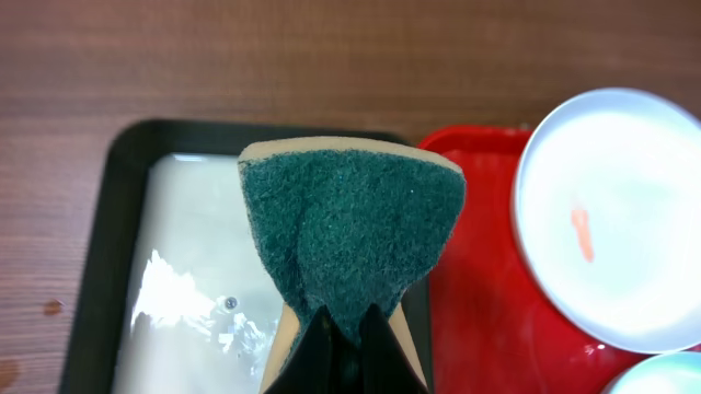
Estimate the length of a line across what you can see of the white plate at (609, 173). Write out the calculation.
True span ≈ 18.4 cm
Opposite edges: (606, 89), (606, 343)
Apparent span = 343 − 89 = 254 px
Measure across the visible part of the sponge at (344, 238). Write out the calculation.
True span ≈ 5.0 cm
Opposite edges: (251, 224), (439, 253)
Apparent span = √((439 − 251)² + (253 − 224)²) = 190 px
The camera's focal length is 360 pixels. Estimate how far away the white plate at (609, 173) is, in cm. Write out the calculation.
Depth = focal length × true span / apparent span = 360 × 18.4 / 254 = 26.1 cm
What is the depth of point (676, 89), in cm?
32.6
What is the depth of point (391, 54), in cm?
29.9
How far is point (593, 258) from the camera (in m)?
0.263
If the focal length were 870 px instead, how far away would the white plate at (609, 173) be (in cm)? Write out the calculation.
Depth = focal length × true span / apparent span = 870 × 18.4 / 254 = 63.0 cm
